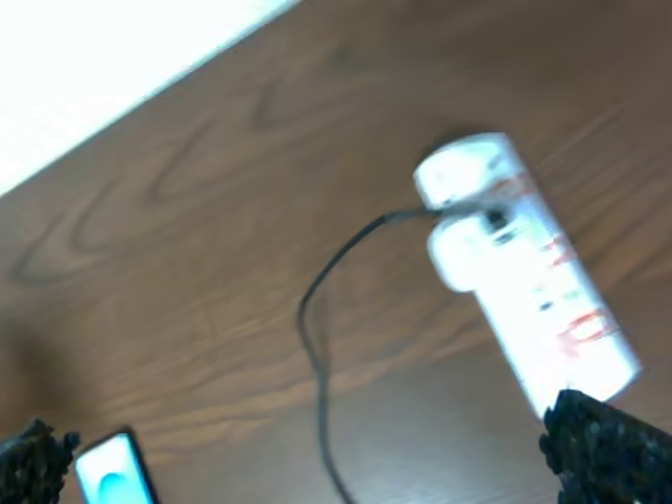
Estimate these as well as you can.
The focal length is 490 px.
distance from fingertips to the socket = 301 mm
the phone horizontal offset from tool tip = 164 mm to the left
forward reach from fingertips to the phone = 261 mm
